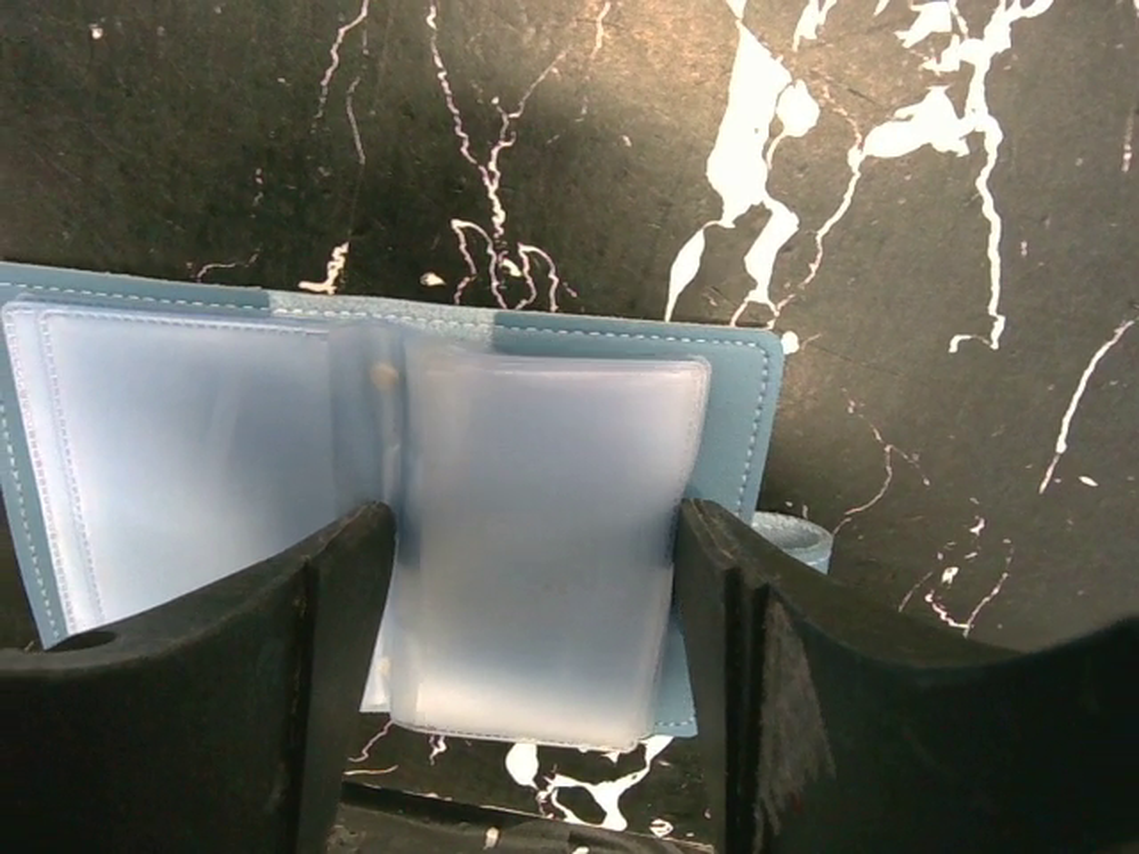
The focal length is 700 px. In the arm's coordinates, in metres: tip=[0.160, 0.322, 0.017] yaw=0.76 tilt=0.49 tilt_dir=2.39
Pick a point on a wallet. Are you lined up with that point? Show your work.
Wallet: pixel (191, 427)
Where the gripper would land: (532, 512)
Offset right in the picture ≈ -0.068 m
Offset up in the picture ≈ 0.020 m
Picture right, in the arm's axes = (cos(yaw), sin(yaw)) = (cos(0.76), sin(0.76)) = (0.725, 0.689)
Picture up, in the arm's axes = (-sin(yaw), cos(yaw)) = (-0.689, 0.725)
Move = offset right · picture right + offset up · picture up = -0.068 · (0.725, 0.689) + 0.020 · (-0.689, 0.725) = (-0.063, -0.032) m
Goal = tip + move = (0.160, 0.322) + (-0.063, -0.032) = (0.097, 0.290) m
Distance to move = √((-0.063)² + (-0.032)²) = 0.071 m
Lined up (within 0.02 m)? 0.071 ≥ 0.02, so no
